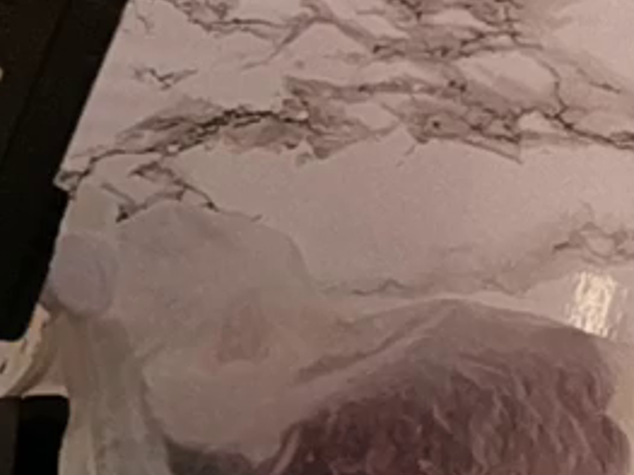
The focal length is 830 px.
**Question:** Where along the depth axis is the spot at pixel (529, 10), counting from the camera, in centimeters?
**Answer:** 37.3

**Question:** Which one is farther, camera-wise: the spot at pixel (13, 90) or the spot at pixel (280, 71)?
**Answer:** spot at pixel (280, 71)

**Question:** What's the z-distance of the spot at pixel (203, 153) from the camera, in centimeters?
**Answer:** 39.5

**Question:** Say the depth of the spot at pixel (18, 34). Use centimeters.
**Answer:** 9.6

**Question:** Estimate the distance that separates the spot at pixel (174, 230) and the spot at pixel (18, 34). Use centimeters.
**Answer:** 25.5

**Question:** How far is the spot at pixel (6, 283) from where the picture was taken, in centimeters?
**Answer:** 9.9

